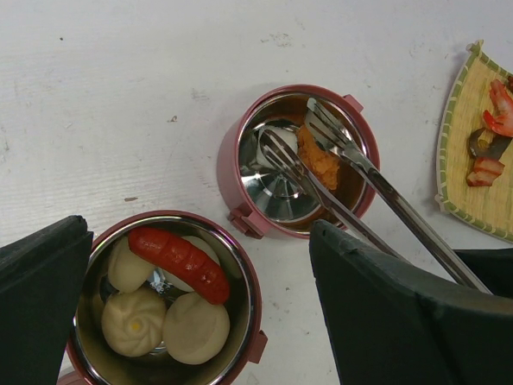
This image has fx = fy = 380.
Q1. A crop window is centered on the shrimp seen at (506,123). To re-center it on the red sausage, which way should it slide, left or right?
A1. left

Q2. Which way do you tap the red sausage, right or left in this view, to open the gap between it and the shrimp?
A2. left

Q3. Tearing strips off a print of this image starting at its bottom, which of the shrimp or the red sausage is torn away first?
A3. the red sausage

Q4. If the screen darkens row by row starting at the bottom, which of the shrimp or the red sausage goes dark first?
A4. the red sausage

